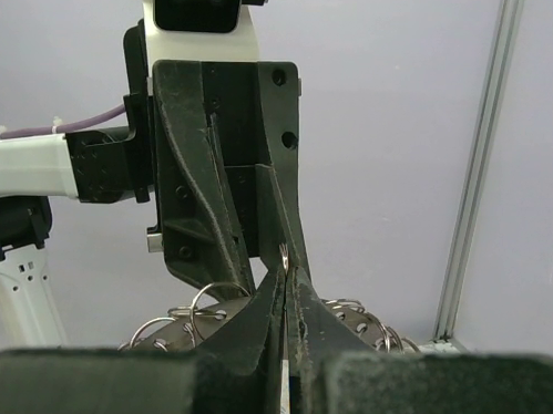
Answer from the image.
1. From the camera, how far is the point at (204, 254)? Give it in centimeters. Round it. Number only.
20
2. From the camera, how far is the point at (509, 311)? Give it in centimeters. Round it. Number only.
84
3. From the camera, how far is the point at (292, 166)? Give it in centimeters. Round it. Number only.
20
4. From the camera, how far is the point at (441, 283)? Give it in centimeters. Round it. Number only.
100
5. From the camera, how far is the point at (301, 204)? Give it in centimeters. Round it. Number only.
86
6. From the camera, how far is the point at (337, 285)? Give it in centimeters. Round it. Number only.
93
